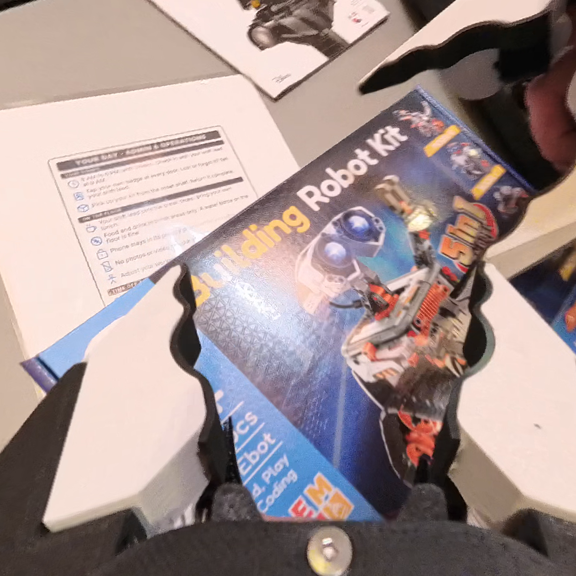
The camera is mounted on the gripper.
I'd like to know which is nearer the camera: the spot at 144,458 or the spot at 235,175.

The spot at 144,458.

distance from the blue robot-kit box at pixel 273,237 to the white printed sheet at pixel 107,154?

About 0.158 m.

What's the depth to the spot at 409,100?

About 0.285 m.

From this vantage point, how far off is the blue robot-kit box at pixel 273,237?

About 0.223 m.

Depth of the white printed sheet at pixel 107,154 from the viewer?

About 0.294 m.

